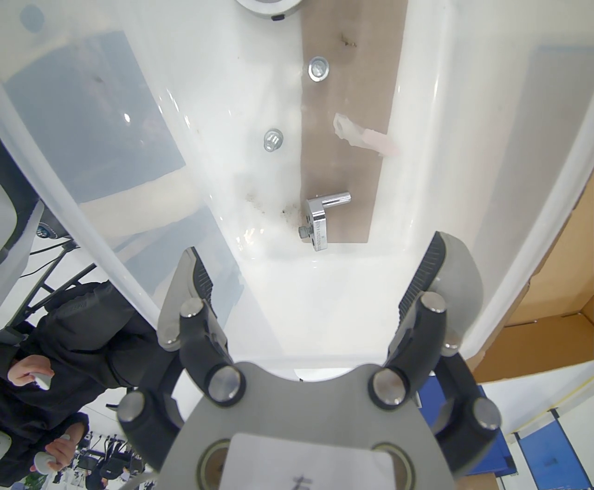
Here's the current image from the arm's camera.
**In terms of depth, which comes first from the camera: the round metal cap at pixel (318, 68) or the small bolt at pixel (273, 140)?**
The nearer one is the round metal cap.

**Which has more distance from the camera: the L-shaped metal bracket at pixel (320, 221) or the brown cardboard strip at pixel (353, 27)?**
The L-shaped metal bracket is farther.

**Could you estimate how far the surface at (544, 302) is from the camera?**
The surface at (544, 302) sits about 10.6 in away.

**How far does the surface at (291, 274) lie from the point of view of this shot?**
That's 9.4 in.

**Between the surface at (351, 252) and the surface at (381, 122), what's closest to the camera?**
The surface at (381, 122) is nearer the lens.

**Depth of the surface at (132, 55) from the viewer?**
The depth is 4.7 in.

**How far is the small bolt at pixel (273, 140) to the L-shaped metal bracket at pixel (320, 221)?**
Roughly 2.7 in.

